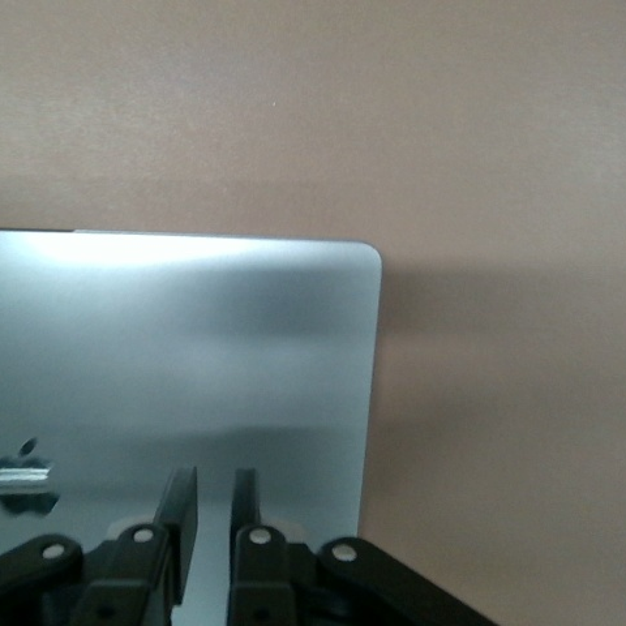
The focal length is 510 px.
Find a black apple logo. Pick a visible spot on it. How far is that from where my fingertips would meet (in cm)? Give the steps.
Where the fingertips would meet: at (217, 498), depth ≈ 16.4 cm
Black apple logo: at (17, 479), depth ≈ 22.6 cm
Ahead = object depth − fingertip depth = 22.6 − 16.4 = 6.2 cm
Right of the fingertips ≈ -9.5 cm
Down from the fingertips ≈ 1.4 cm
Straight-line distance = √(ahead² + right² + down²) = √(6.2² + (-9.5)² + 1.4²) = 11.4 cm
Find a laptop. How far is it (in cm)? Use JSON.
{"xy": [26, 377], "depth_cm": 21.7}
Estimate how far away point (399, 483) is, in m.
0.237
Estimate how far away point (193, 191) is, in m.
0.211
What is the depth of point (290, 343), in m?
0.215
